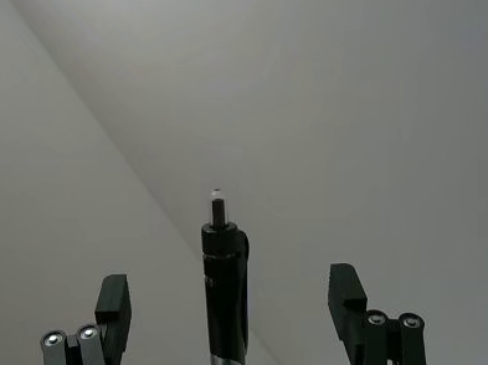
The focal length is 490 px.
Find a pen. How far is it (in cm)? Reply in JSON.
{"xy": [224, 301], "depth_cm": 16.4}
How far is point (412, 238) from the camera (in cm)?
49.8
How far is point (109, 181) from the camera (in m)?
0.898
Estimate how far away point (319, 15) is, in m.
0.440
